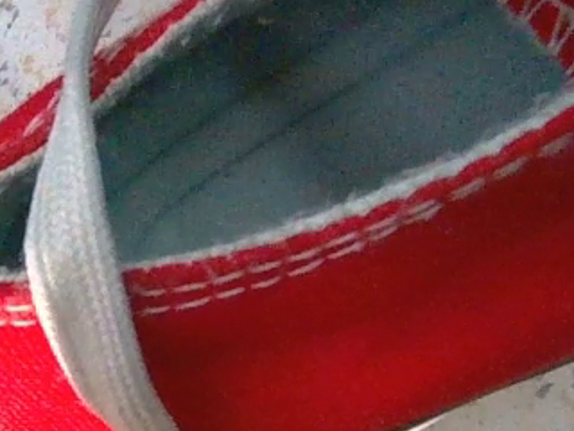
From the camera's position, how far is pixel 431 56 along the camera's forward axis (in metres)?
0.108

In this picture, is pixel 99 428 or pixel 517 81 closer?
pixel 99 428

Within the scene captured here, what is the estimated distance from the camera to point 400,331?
7.4 cm

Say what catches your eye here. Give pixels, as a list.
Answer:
- lace [83, 237]

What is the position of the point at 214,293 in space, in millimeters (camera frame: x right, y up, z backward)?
(-7, -7, -64)

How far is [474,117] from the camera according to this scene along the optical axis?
0.107m

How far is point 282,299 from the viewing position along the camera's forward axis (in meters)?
0.066

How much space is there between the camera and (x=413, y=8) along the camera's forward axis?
4.22 inches

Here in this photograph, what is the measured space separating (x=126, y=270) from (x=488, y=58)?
66 mm

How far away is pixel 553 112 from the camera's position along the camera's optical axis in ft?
0.215

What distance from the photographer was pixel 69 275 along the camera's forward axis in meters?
0.063

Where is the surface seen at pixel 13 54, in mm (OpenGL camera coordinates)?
(-60, 35, -149)

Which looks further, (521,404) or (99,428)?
(521,404)

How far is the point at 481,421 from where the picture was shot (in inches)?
4.43
